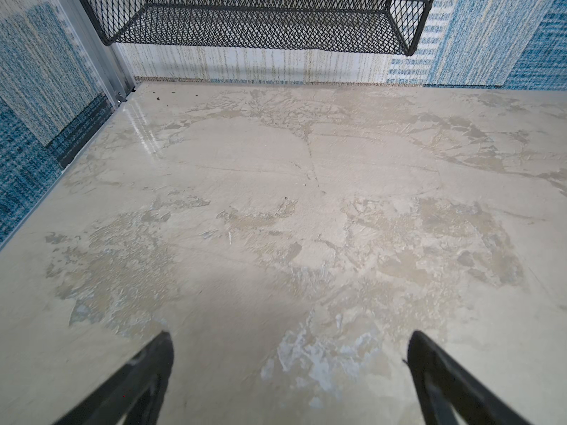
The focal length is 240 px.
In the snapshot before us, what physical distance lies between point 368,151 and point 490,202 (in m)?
0.13

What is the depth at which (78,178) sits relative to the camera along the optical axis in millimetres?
250

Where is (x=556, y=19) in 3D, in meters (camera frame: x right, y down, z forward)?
(0.387, -0.254, 0.318)

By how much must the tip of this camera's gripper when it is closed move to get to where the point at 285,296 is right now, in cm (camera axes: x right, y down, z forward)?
(0.0, 0.9, 8.1)

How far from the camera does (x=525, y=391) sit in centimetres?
14.2

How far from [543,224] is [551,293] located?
0.225 feet

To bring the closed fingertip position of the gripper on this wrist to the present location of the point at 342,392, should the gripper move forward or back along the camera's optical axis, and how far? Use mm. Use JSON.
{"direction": "forward", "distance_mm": 48}

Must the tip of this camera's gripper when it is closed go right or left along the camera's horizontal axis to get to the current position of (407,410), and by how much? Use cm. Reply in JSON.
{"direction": "right", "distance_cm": 7.0}

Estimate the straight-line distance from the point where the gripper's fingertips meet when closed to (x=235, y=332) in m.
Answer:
0.08

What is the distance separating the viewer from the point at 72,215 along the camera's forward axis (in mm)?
222

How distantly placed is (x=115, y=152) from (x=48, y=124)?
4.49 inches

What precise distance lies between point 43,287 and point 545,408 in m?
0.34

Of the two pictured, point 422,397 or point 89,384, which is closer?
point 422,397

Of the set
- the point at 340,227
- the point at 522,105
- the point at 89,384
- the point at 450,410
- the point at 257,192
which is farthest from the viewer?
the point at 522,105

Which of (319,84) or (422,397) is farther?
(319,84)

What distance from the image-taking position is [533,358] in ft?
0.50

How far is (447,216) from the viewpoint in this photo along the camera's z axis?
0.710 ft

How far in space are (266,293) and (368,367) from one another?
79mm

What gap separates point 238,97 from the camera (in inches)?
13.52

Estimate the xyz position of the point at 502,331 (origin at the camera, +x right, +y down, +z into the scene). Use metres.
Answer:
(0.149, 0.075, 0.160)

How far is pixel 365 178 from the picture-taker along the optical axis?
246 millimetres

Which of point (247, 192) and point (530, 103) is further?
point (530, 103)

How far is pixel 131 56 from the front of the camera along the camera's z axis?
0.37m

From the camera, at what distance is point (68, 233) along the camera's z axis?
0.691ft

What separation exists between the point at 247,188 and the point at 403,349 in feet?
0.58

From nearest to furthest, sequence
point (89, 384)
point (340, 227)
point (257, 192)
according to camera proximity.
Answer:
point (89, 384) → point (340, 227) → point (257, 192)

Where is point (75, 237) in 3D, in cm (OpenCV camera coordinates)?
(-17.7, 1.9, 20.9)
